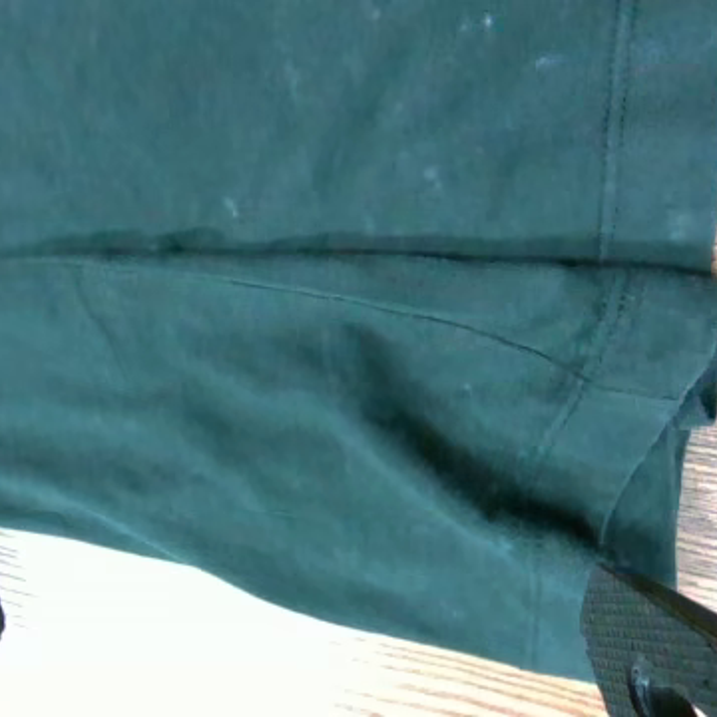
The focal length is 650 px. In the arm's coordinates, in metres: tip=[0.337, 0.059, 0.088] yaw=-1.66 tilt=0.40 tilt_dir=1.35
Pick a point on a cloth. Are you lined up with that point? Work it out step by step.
Cloth: pixel (220, 289)
Going straight down, the gripper lands at: (430, 359)
Gap right in the image ~ -0.066 m
Gap up in the image ~ 0.012 m
Image right, in the arm's axes = (cos(yaw), sin(yaw)) = (cos(-1.66), sin(-1.66)) = (-0.089, -0.996)
Image up, in the arm's axes = (-sin(yaw), cos(yaw)) = (0.996, -0.089)
Move = gap right * image right + gap up * image up = -0.066 * (-0.089, -0.996) + 0.012 * (0.996, -0.089) = (0.018, 0.065) m
Goal = tip + move = (0.337, 0.059) + (0.018, 0.065) = (0.355, 0.124) m
Distance to move = sqrt(0.018**2 + 0.065**2) = 0.067 m
Lined up (within 0.02 m)? 0.067 >= 0.02, so no
